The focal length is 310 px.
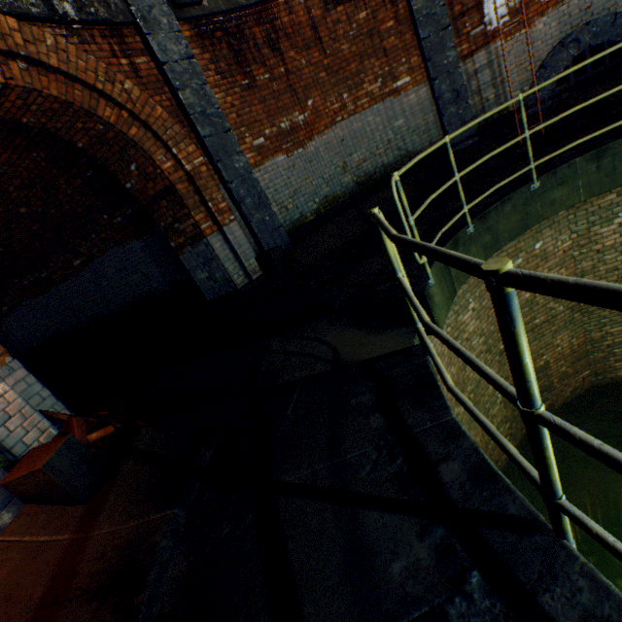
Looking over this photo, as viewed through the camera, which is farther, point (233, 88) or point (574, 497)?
point (574, 497)

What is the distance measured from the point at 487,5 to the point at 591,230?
17.5 feet

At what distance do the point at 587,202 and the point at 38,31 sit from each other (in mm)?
8335

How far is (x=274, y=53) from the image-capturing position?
6.23 m

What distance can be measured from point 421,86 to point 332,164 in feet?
9.04

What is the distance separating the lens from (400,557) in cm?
142

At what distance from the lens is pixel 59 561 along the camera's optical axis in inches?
82.1

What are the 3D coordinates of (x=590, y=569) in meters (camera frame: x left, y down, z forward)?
(-1.02, 0.94, 1.13)

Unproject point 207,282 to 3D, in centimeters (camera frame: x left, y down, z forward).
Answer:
(202, -56, 606)

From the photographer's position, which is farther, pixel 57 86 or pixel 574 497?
pixel 574 497

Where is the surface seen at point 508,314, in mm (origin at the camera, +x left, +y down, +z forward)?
(-525, 9, 826)

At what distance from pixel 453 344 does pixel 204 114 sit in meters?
5.87

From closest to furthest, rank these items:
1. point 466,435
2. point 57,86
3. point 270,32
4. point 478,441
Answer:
point 466,435, point 57,86, point 478,441, point 270,32

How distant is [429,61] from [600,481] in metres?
11.3

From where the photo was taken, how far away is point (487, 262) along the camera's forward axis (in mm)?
816

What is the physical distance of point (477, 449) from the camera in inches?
66.3

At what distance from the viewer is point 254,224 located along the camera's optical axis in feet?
19.6

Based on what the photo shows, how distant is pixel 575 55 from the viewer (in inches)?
259

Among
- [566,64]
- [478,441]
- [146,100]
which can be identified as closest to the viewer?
[146,100]

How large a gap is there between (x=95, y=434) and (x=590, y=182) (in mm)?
7545

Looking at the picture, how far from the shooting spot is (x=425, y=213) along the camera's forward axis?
19.6 feet

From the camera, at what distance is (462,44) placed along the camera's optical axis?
6.93 meters

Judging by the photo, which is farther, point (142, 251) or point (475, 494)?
point (142, 251)
